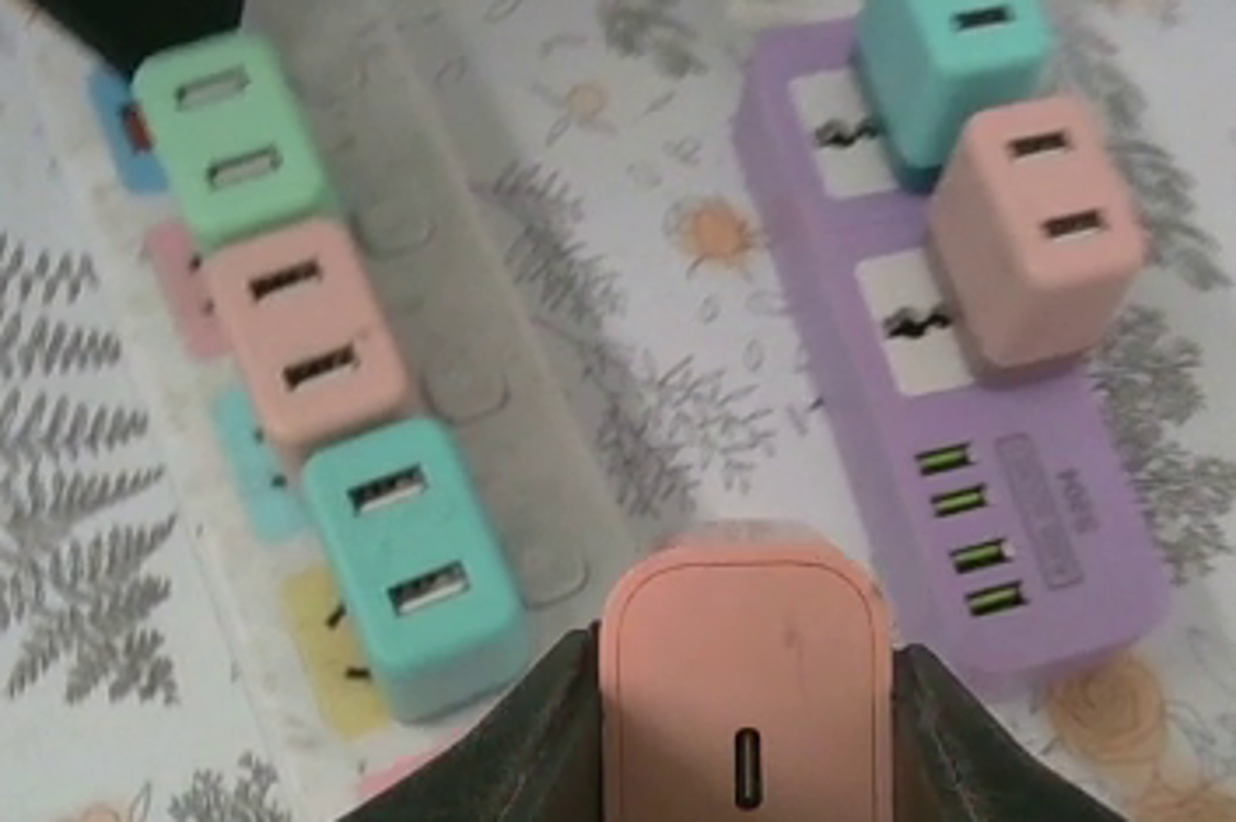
Question: Give the depth of the pink plug at (1034,225) relative to the camera.
A) 4.6 inches
B) 1.0 inches
C) 2.1 inches
D) 10.0 inches
Answer: D

Question: Can the hand, opened 1 inch, get around the pink plug at (1034,225)?
A) Yes
B) No
Answer: B

Question: Is the teal plug at (421,571) nearer the camera than the purple power strip, or is it the reverse?
A) the teal plug
B) the purple power strip
Answer: A

